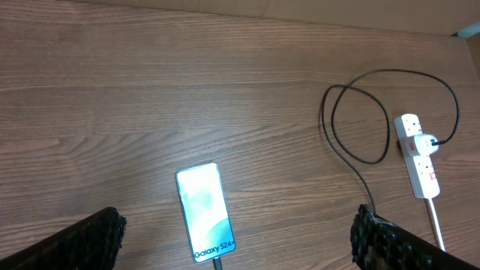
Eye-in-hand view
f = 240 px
> In the approach direction, what's the distance between the fingertips and the phone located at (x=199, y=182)?
28 cm
